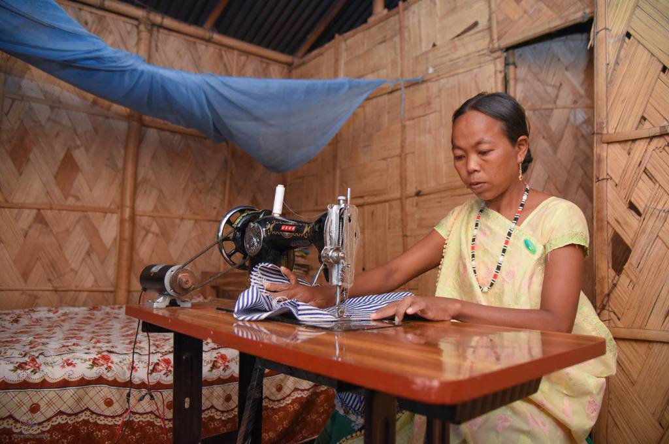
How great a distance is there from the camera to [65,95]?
4.17 metres

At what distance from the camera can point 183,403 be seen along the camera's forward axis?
155 cm

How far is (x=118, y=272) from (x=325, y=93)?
2.49 meters

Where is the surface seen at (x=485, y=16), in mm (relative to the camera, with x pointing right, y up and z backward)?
(1098, 1498, -3436)

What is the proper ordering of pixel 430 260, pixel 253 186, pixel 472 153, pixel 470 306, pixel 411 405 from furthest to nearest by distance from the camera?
pixel 253 186 → pixel 430 260 → pixel 472 153 → pixel 470 306 → pixel 411 405

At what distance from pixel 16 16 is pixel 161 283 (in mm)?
2145

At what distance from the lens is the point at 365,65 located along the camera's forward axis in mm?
4445

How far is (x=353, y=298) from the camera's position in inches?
65.4

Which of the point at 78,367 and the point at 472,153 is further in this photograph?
the point at 78,367

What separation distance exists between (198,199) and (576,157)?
11.3 ft

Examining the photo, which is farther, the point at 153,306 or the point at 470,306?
the point at 153,306

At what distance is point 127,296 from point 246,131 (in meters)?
1.95

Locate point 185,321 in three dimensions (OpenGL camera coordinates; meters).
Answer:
(-0.38, -0.26, -1.21)

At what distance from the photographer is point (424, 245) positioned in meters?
1.88

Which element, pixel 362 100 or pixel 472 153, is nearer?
pixel 472 153

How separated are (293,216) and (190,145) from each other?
1285 millimetres

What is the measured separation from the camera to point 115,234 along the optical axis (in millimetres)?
4352

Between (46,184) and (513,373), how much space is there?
440 centimetres

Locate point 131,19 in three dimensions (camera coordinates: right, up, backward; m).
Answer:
(-1.93, 1.92, -4.48)

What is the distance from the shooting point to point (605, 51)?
8.06 ft

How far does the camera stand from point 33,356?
210cm

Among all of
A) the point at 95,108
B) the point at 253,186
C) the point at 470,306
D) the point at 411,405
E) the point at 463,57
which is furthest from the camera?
the point at 253,186

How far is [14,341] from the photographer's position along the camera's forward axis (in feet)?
7.89
